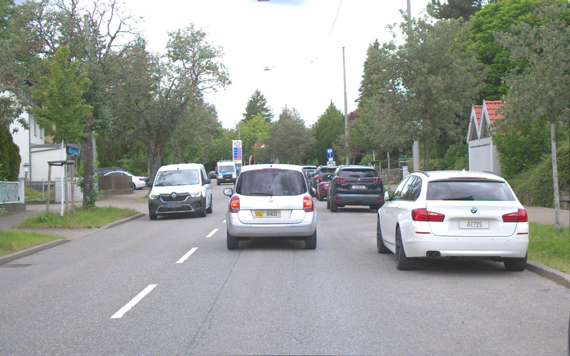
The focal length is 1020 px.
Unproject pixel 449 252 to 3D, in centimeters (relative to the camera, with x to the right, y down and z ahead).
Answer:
(229, 106, 1395)

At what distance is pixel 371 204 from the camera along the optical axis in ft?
112

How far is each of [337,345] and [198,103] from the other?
147 ft

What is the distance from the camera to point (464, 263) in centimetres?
1462

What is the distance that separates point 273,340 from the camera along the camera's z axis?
894 centimetres

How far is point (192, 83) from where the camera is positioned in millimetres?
50160

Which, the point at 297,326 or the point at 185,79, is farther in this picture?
the point at 185,79

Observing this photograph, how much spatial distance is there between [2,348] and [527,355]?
15.1 ft

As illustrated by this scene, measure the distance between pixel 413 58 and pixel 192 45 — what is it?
21.5 meters

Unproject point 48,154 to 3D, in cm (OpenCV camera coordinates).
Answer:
(-1608, -136, 6977)

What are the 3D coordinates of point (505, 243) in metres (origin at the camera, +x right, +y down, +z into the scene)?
(3.04, 0.93, 13.91)

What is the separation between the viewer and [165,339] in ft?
30.1

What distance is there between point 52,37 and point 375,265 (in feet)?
69.4

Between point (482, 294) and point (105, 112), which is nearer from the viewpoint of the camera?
point (482, 294)

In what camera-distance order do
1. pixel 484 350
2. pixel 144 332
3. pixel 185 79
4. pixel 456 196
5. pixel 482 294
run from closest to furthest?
pixel 484 350 < pixel 144 332 < pixel 482 294 < pixel 456 196 < pixel 185 79

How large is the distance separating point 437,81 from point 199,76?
82.1 feet

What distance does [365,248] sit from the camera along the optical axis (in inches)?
766

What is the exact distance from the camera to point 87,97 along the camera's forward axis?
29.7 m

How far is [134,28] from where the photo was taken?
34.4m

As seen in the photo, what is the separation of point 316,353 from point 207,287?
5043mm

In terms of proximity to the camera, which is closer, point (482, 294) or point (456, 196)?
point (482, 294)

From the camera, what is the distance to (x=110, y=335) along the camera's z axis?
376 inches

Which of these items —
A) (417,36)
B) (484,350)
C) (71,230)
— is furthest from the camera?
(417,36)
